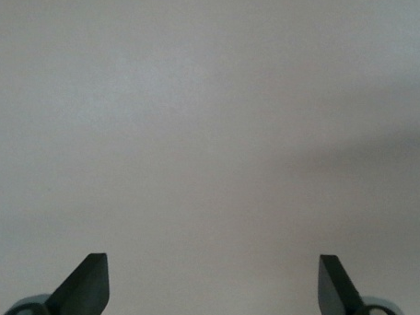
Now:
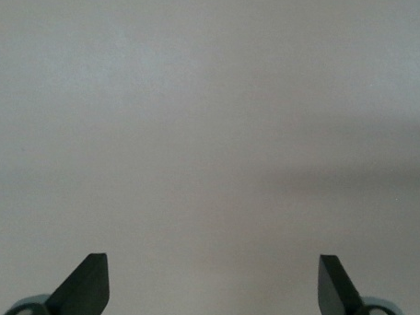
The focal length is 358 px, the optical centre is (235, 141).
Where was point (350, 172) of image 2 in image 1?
[383, 152]
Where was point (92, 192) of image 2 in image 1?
[123, 219]
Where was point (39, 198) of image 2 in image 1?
[73, 234]
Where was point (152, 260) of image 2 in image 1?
[194, 277]
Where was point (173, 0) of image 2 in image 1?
[165, 11]
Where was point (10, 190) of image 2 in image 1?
[45, 230]
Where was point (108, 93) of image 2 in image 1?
[119, 118]
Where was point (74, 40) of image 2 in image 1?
[76, 71]
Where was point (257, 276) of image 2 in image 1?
[305, 277]
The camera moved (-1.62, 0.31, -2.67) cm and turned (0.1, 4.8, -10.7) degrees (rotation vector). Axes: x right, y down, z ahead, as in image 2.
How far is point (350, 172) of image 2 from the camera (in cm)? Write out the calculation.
Match in image 1: (383, 152)
Lens distortion: small
With the camera's turn undone = (383, 152) rotated by (-0.1, -4.8, 10.7) degrees = (345, 176)
Disparity in x = 345 - 350 = -5 px, too small to triangulate
Estimated depth ≈ 61.0 cm
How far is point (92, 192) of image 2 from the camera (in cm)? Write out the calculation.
Match in image 1: (123, 219)
Lens distortion: small
With the camera's turn undone = (123, 219) rotated by (-0.1, -4.8, 10.7) degrees = (76, 196)
Disparity in x = 76 - 92 = -16 px
Pixels from centre = 76 - 235 = -159 px
Depth = (focal length · move right - pixels from centre · move ahead) / disparity = (358 · (-1.62) - (-159) · (-2.67)) / (-16) = (-579.96 - 424.53) / (-16) = -1004.49 / (-16) = 62.8 cm
